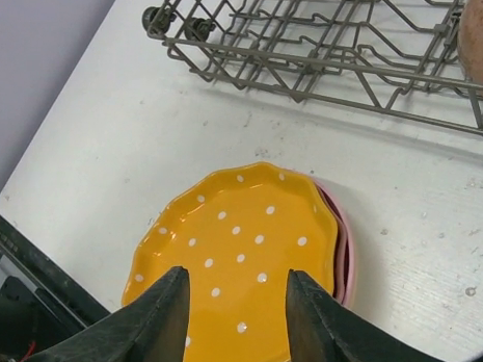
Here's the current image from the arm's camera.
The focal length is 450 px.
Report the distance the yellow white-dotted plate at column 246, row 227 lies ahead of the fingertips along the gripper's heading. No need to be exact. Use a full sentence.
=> Counting only the direction the gripper points, the yellow white-dotted plate at column 246, row 227 is ahead of the jaw tips by 0.16 m.
